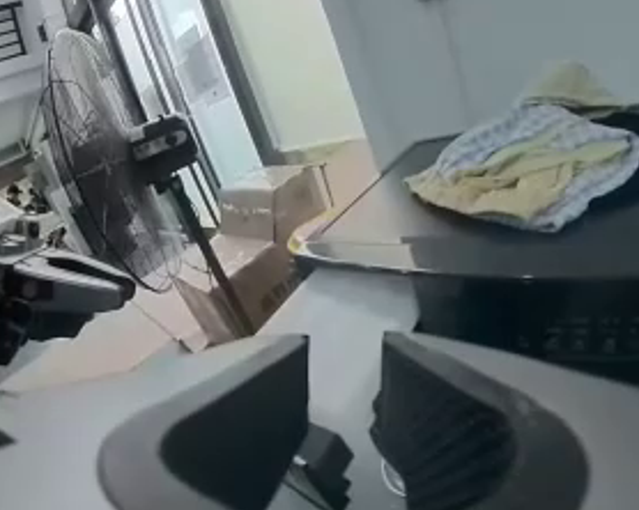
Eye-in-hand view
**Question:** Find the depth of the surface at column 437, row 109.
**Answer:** 97.0cm

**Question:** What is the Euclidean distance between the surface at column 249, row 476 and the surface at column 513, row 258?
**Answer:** 31.5cm

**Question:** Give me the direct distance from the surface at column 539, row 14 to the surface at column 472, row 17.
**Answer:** 18.3cm

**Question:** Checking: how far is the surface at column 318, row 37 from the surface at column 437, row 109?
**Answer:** 83.4cm

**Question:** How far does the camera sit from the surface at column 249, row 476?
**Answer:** 8.9cm

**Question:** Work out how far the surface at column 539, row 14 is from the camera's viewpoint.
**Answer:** 63.4cm

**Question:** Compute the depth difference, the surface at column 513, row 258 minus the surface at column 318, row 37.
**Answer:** -111.3cm

